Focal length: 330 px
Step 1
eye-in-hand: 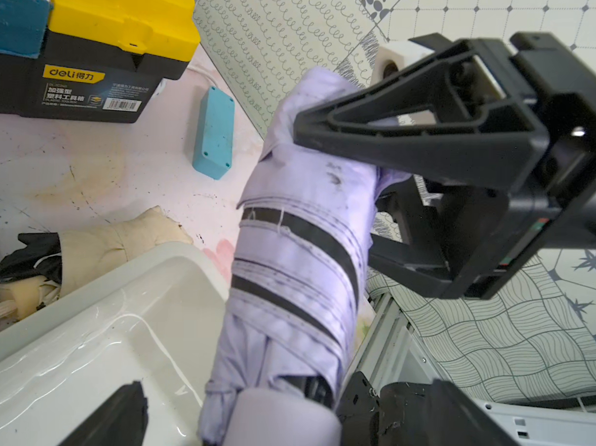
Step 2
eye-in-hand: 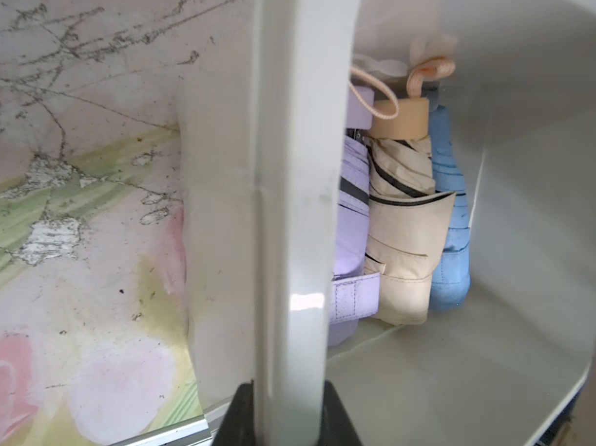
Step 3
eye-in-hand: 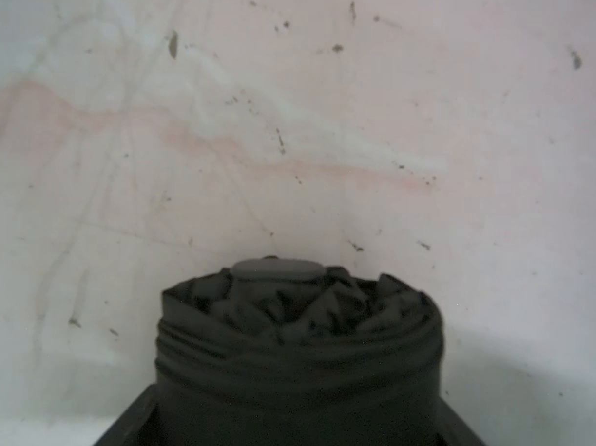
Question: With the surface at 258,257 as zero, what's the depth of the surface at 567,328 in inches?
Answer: around 1.0 inches

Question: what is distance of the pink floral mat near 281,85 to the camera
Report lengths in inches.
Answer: around 3.4 inches

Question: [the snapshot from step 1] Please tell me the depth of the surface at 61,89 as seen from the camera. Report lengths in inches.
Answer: around 13.0 inches

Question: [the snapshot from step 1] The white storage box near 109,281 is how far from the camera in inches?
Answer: around 7.6 inches

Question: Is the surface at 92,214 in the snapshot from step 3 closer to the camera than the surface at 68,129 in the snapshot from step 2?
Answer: yep

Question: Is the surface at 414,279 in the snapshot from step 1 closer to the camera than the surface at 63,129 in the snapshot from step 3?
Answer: nope

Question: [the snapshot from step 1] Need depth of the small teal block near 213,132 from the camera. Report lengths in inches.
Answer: around 19.6 inches

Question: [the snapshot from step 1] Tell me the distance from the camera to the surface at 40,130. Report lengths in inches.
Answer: around 13.8 inches

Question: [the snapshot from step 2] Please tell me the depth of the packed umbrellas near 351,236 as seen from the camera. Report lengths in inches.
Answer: around 8.5 inches

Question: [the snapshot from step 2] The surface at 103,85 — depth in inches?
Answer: around 6.1 inches

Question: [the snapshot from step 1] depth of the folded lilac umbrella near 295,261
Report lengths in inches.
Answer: around 4.2 inches

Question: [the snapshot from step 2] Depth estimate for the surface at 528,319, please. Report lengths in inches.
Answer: around 11.3 inches

